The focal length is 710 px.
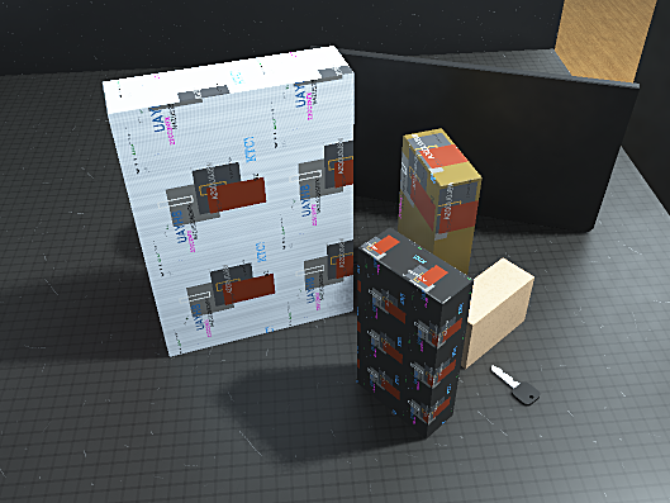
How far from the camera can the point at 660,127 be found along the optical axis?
1.218 m

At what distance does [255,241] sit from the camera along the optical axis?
2.182 ft

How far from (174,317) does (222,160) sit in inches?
7.13

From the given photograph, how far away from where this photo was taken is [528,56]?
47.76 inches

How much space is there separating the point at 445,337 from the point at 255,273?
0.693 ft

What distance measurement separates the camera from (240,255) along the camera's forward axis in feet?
2.199

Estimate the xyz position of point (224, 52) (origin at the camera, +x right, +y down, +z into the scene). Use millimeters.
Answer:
(-188, -338, 1212)

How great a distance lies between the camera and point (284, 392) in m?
0.693

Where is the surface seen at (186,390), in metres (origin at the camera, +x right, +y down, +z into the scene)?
(-0.144, 0.135, 0.696)

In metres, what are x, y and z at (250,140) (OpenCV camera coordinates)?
(-0.071, -0.093, 0.593)

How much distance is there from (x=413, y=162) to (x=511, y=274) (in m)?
0.149

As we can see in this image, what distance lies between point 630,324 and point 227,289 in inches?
16.61

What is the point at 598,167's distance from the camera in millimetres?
782

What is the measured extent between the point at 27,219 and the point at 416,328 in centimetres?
56.4

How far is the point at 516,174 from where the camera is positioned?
2.696 ft

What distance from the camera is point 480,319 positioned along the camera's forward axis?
67.3cm

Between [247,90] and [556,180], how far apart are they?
1.345 feet

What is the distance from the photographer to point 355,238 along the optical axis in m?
0.862
